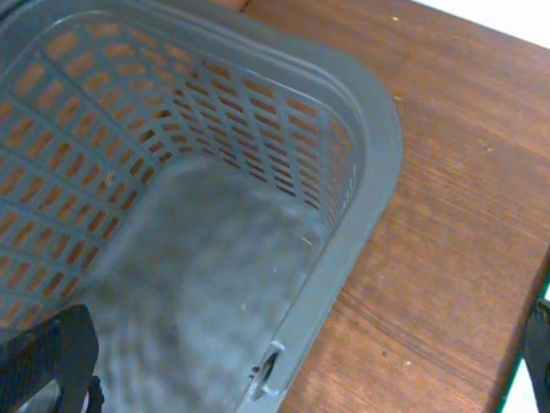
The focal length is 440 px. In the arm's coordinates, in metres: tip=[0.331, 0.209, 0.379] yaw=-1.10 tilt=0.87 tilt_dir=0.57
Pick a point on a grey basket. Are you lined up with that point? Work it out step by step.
Grey basket: at (378, 132)
Where the gripper would land, going straight down: (350, 352)
Offset right in the picture ≈ 0.024 m
Offset up in the picture ≈ 0.099 m
Picture right, in the arm's axes = (cos(yaw), sin(yaw)) = (cos(-1.10), sin(-1.10)) = (0.454, -0.891)
Picture up, in the arm's axes = (-sin(yaw), cos(yaw)) = (0.891, 0.454)
Move = offset right × picture right + offset up × picture up = 0.024 × (0.454, -0.891) + 0.099 × (0.891, 0.454) = (0.099, 0.024) m
Goal = tip + move = (0.331, 0.209) + (0.099, 0.024) = (0.430, 0.233) m
Distance to move = √(0.099² + 0.024²) = 0.102 m
Lined up (within 0.02 m)? 0.102 ≥ 0.02, so no
